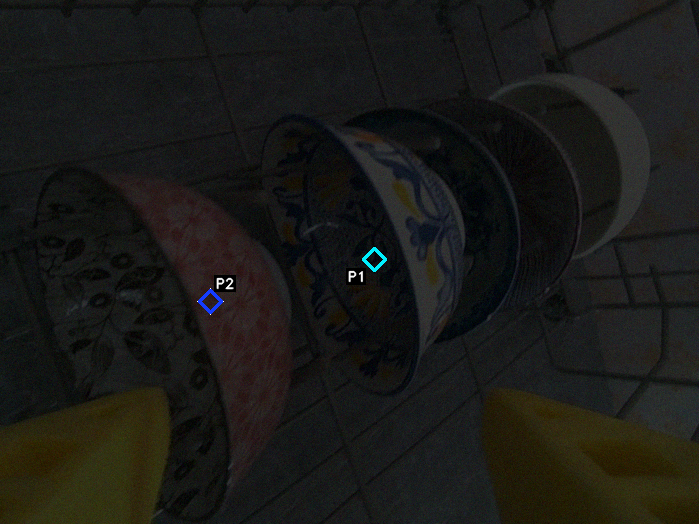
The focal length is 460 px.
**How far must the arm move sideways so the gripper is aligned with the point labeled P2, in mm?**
28 millimeters to the left

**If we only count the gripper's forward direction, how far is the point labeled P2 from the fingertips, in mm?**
about 25 millimeters

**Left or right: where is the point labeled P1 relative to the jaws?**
right

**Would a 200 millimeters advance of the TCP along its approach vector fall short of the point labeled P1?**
no

